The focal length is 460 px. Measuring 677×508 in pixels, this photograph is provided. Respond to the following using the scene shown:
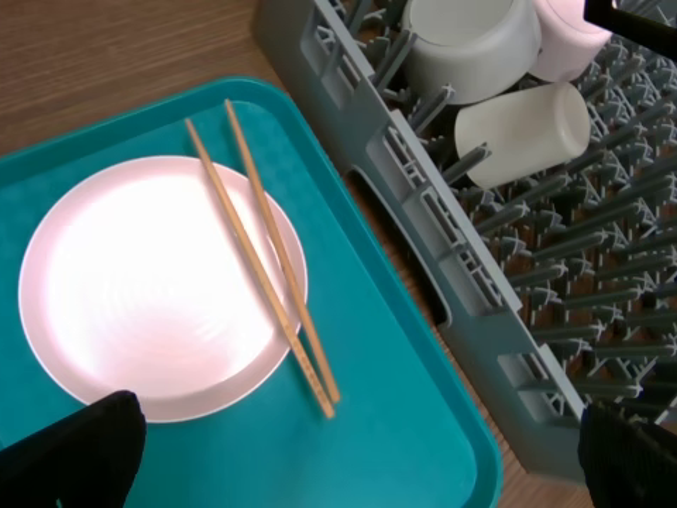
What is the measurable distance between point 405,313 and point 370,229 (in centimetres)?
7.6

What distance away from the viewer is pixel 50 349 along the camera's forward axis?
0.991ft

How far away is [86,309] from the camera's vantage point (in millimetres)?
322

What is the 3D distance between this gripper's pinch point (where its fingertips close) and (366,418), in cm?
28.1

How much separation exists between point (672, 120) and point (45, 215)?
62.1 cm

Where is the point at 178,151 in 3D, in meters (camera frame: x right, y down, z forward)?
(-0.125, -0.080, 0.367)

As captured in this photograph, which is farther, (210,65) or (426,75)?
(210,65)

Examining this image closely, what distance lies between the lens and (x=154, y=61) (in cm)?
38.3

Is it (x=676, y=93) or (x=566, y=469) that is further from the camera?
(x=676, y=93)

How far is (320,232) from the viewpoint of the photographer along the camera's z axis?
1.257 feet

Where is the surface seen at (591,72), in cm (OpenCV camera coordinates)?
(26.6, -19.0, 46.3)

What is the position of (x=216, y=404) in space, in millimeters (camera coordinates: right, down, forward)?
(-83, 103, 319)

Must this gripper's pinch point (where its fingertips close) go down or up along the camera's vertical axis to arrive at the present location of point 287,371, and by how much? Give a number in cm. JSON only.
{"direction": "down", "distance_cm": 5.5}

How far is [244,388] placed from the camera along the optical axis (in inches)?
12.80

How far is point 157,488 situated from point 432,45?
373mm

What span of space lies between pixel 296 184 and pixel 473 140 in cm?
14.8

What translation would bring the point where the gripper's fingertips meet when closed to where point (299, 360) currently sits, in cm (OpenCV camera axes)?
(-3.1, 4.2, 23.2)

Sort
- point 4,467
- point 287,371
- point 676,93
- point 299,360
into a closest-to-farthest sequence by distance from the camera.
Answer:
point 4,467 < point 299,360 < point 287,371 < point 676,93

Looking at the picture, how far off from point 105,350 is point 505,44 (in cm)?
36.2

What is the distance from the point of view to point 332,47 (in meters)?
0.34

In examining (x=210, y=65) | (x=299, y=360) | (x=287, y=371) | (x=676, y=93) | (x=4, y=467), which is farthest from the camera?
(x=676, y=93)

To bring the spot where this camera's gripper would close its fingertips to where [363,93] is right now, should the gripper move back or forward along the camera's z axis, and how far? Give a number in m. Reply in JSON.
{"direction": "forward", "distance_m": 0.227}

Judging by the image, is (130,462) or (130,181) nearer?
(130,462)

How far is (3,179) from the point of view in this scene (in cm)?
32.7

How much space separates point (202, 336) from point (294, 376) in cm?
7.4

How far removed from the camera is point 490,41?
0.33m

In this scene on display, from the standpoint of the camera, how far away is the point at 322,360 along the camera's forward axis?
0.33 meters
